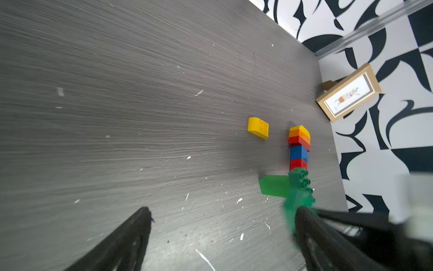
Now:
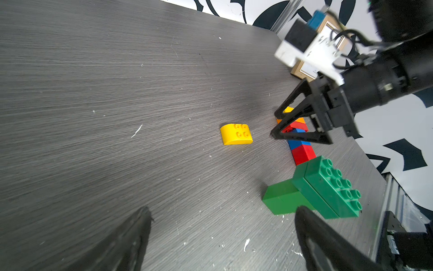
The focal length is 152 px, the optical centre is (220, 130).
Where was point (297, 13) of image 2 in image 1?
[344, 51]
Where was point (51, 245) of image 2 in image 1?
[144, 137]
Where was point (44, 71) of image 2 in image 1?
[157, 24]
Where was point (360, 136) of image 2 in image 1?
[348, 178]
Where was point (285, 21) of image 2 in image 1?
[331, 52]
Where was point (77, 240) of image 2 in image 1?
[156, 142]
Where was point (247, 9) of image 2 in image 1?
[303, 28]
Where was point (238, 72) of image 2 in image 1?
[276, 81]
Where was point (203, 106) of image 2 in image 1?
[243, 96]
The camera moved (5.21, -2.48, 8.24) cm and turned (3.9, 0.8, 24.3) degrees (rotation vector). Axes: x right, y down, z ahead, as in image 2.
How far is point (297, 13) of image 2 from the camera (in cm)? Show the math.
Same point in image 1: (344, 51)
Lens distortion: small, but non-square pixels can throw off triangulation
Depth by eye ≈ 71.7 cm
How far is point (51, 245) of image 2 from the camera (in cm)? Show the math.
Same point in image 1: (144, 137)
Lens distortion: small, but non-square pixels can throw off triangulation
Depth by eye ≈ 13.2 cm
